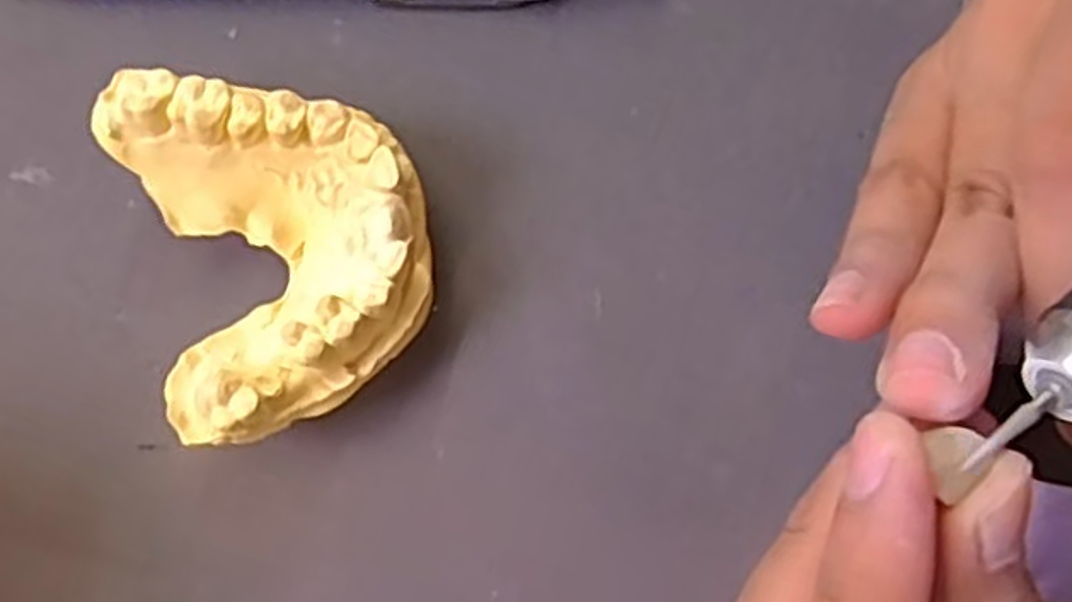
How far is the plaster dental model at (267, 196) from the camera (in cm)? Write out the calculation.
Edge pixels: (219, 77), (219, 447)
Actual span: about 7.0 cm
Apparent span = 447 - 77 = 370 px
Focal length: about 1020 px
Distance from the camera = focal length * actual span / apparent span = 1020 * 7.0 / 370 = 19.3 cm
